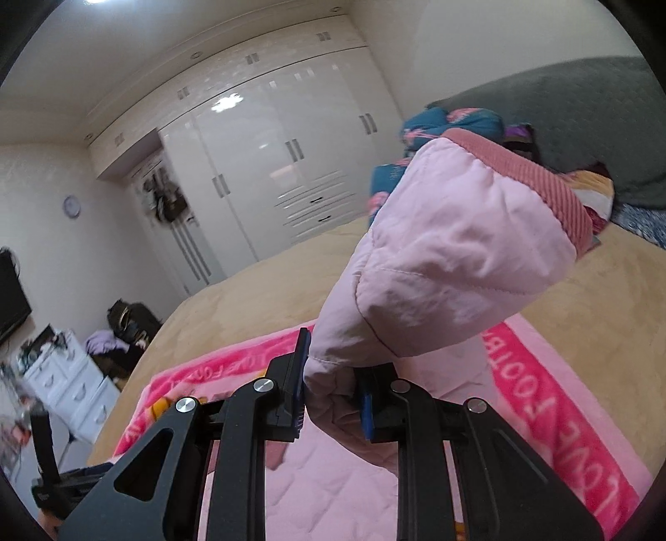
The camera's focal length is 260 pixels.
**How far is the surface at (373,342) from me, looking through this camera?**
77 mm

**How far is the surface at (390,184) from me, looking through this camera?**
888 mm

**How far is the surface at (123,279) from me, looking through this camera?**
2070 mm

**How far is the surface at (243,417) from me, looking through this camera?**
60 mm

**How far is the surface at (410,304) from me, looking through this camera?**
70 mm

